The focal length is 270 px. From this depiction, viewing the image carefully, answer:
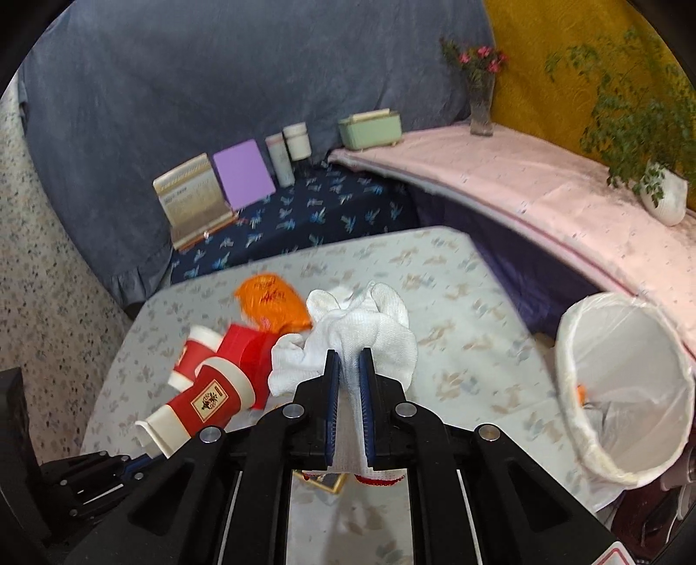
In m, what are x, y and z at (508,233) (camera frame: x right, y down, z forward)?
(0.377, -0.139, 0.552)

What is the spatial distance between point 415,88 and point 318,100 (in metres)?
0.405

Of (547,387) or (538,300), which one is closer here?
(547,387)

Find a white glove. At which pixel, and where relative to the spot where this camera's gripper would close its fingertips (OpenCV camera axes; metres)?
(361, 335), offset (0.005, -0.012, 0.023)

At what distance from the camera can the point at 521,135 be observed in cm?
79.9

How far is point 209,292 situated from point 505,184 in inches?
23.84

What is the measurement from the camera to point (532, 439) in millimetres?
171

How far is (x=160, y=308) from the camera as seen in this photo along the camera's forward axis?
1.497ft

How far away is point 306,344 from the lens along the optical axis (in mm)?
162

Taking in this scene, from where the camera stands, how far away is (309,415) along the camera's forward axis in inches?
2.99

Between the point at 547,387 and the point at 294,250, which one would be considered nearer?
the point at 547,387

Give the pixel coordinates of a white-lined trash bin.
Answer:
(627, 387)

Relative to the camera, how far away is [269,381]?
147 millimetres

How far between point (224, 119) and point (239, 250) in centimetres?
51.4

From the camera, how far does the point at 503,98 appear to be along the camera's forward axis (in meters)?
0.761

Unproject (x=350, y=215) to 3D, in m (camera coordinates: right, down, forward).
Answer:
(0.002, -0.207, 0.707)

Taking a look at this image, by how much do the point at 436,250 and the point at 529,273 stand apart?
13.41 inches

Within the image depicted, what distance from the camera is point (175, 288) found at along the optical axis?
499mm

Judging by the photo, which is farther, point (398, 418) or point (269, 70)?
point (269, 70)
